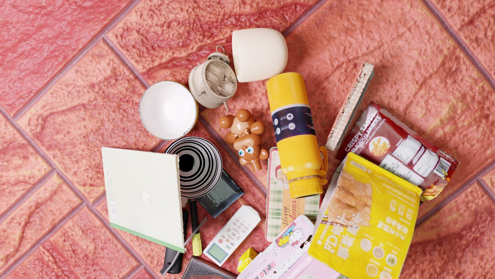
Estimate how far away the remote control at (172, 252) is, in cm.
78.5
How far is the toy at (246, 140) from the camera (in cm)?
72.3
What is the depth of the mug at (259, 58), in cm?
69.5
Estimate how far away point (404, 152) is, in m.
0.685
